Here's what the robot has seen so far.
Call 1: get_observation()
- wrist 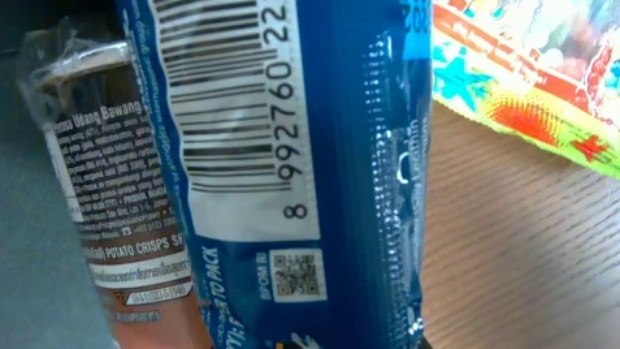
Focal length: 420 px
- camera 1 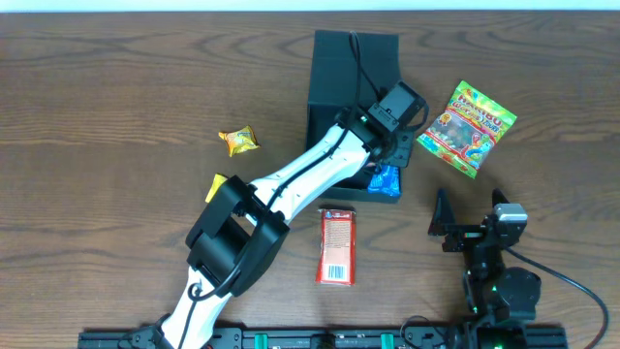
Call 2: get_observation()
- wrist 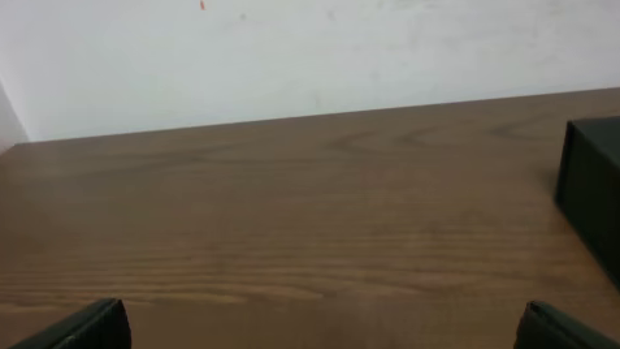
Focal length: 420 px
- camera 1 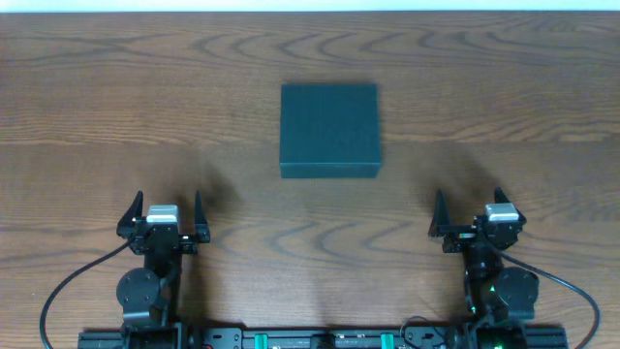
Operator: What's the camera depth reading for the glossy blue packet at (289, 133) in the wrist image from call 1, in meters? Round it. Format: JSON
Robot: {"value_m": 0.05}
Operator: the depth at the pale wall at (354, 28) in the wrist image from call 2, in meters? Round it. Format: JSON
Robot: {"value_m": 0.57}
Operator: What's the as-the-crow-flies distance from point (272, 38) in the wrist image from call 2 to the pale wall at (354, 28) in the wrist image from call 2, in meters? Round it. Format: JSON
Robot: {"value_m": 0.11}
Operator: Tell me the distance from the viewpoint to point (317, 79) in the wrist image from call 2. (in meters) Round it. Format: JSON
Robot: {"value_m": 0.61}
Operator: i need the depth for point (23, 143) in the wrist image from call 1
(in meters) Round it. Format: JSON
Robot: {"value_m": 0.15}
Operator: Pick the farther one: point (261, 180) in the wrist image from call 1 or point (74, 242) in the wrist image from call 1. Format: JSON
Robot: {"value": "point (74, 242) in the wrist image from call 1"}
